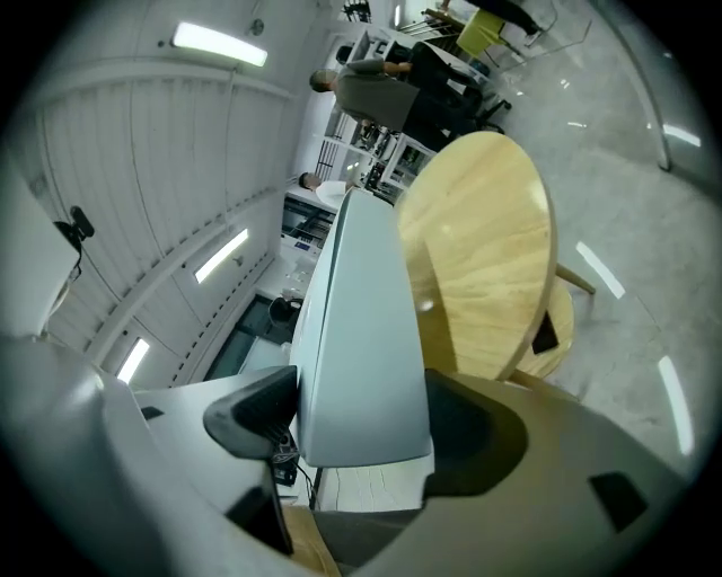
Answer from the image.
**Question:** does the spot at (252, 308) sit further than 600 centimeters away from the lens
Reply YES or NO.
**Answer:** NO

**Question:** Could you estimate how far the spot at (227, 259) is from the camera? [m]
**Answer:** 2.950

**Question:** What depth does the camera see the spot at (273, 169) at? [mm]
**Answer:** 3132

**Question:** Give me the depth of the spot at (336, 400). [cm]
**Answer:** 6.7

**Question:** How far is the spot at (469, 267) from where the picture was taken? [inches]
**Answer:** 6.2

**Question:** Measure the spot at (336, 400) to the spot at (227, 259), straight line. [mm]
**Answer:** 3978

